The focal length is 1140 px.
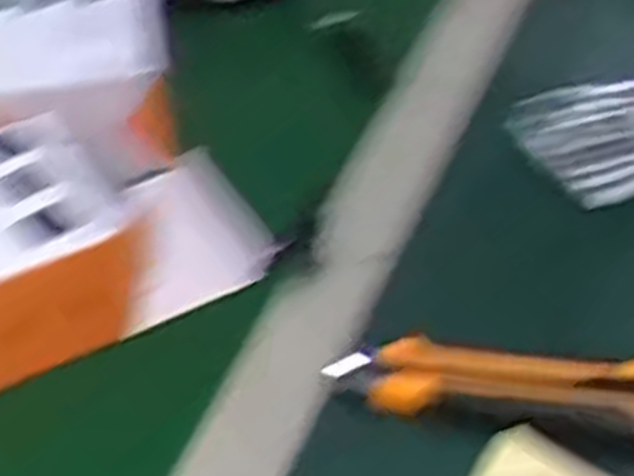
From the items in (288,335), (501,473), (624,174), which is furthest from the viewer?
(624,174)

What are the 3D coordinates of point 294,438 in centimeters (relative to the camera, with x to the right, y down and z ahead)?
(-1.0, 8.1, 46.7)

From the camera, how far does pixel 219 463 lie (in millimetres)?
445

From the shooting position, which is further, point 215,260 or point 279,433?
point 215,260

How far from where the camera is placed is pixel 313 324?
1.657 ft

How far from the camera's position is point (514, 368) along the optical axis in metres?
0.477

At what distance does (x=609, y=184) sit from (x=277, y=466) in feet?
0.762

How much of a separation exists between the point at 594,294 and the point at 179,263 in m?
0.191

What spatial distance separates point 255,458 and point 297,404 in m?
0.034

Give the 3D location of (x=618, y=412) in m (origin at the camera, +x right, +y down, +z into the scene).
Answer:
(0.120, 0.069, 0.463)

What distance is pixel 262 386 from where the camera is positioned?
47.6cm

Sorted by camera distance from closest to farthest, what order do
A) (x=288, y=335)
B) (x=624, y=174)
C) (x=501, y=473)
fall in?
(x=501, y=473) → (x=288, y=335) → (x=624, y=174)

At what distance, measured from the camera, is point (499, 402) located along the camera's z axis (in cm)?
46.7

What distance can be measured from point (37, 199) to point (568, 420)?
0.789ft

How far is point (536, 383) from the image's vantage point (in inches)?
18.57

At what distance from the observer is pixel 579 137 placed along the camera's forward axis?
23.41 inches

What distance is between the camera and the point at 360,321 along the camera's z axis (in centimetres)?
51.4

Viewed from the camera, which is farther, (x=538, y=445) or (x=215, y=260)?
(x=215, y=260)

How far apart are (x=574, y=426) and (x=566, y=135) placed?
18.8cm

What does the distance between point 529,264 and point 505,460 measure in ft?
0.347

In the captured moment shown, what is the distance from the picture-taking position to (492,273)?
0.540 metres

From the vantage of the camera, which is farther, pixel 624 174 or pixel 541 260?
pixel 624 174

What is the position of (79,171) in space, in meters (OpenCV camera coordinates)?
(-0.105, -0.029, 0.497)
